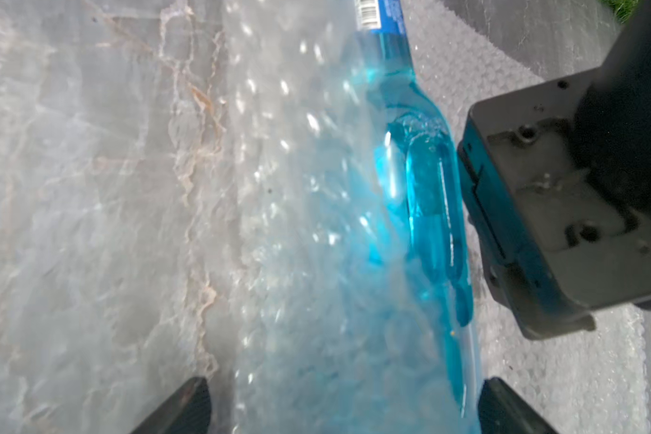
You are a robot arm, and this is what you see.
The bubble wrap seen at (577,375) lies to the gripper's right.
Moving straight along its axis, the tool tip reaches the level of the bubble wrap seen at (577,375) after 9.7 cm.
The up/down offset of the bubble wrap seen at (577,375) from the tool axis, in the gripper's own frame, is 10.8 cm down.
